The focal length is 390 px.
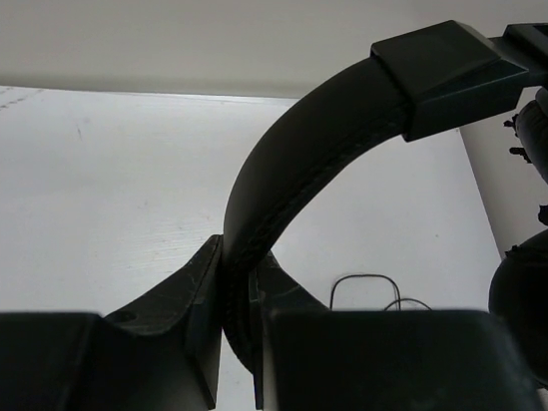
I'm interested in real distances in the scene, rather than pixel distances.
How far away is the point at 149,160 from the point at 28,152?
0.155 metres

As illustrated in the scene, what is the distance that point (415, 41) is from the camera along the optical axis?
0.095m

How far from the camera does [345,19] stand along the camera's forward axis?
0.545 metres

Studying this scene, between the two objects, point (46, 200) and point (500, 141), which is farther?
point (500, 141)

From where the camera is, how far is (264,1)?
474mm

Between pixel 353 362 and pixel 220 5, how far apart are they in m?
0.507

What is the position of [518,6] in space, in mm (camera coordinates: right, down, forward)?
(377, -307, 608)

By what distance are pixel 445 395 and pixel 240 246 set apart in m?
0.075

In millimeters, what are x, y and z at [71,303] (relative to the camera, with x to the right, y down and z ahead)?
(-250, 121, 470)

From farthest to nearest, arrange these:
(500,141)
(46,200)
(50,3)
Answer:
(500,141) → (46,200) → (50,3)

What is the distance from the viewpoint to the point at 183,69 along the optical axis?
0.577m

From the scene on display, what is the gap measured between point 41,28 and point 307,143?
0.480 metres

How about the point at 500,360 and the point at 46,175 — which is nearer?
the point at 500,360

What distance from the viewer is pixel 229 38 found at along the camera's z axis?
1.740ft

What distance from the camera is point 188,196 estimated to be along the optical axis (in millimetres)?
575

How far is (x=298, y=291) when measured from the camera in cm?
9.1

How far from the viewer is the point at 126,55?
514 mm

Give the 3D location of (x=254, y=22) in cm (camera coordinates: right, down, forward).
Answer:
(-2.6, -24.1, 50.9)

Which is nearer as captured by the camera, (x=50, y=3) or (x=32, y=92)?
(x=50, y=3)

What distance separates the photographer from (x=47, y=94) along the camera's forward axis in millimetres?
522

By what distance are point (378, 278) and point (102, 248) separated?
17.83 inches

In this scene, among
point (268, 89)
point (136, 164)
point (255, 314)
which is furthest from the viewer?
point (268, 89)

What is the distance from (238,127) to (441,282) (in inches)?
18.90
